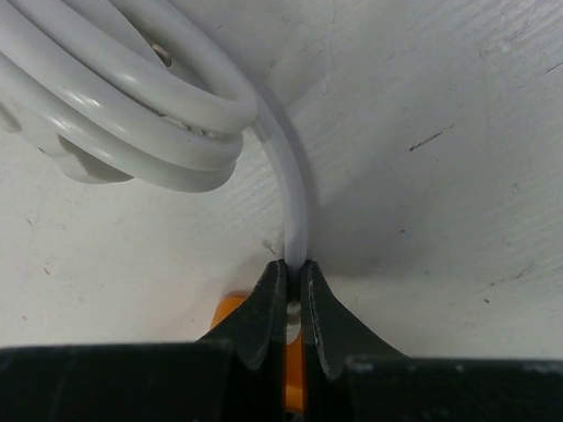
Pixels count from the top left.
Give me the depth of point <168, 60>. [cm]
10.8 centimeters
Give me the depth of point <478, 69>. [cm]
10.1 centimeters
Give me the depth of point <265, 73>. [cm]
11.3 centimeters
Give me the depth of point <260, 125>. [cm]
11.9 centimeters
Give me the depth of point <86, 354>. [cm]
3.4 centimeters
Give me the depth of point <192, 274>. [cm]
16.5 centimeters
